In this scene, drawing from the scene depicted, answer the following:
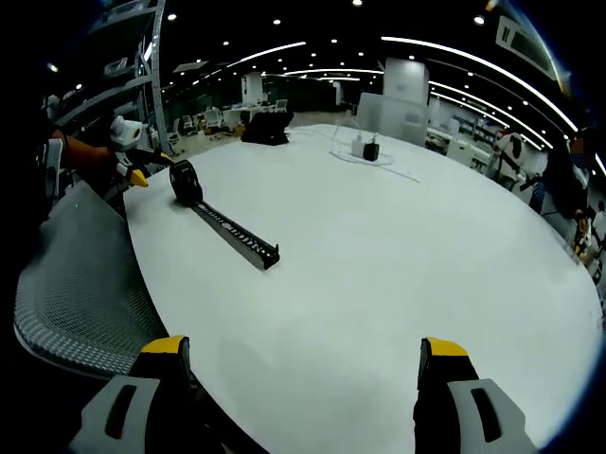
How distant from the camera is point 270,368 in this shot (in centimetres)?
14.3

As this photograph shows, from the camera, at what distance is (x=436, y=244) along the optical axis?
0.839 feet

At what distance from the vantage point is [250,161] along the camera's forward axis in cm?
50.3

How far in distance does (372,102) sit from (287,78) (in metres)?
5.257

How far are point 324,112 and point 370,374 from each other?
603.9 cm

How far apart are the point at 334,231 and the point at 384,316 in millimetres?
137

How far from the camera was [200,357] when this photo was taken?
5.63 inches

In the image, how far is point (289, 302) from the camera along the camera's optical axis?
0.638ft

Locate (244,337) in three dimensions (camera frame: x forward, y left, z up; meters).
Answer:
(0.164, 0.055, -0.090)

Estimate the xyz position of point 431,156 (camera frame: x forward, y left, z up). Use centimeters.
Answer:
(63.1, -50.2, 33.1)

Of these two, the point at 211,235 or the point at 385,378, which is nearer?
the point at 385,378

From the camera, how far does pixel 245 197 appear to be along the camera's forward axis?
350 mm

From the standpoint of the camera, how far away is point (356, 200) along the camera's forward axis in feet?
1.125

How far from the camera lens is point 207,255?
0.785 feet

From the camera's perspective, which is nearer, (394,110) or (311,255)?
(311,255)

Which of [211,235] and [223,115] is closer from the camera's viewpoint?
[211,235]

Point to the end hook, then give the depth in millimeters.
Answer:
[272,258], 228 millimeters

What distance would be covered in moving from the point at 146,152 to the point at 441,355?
1.893ft
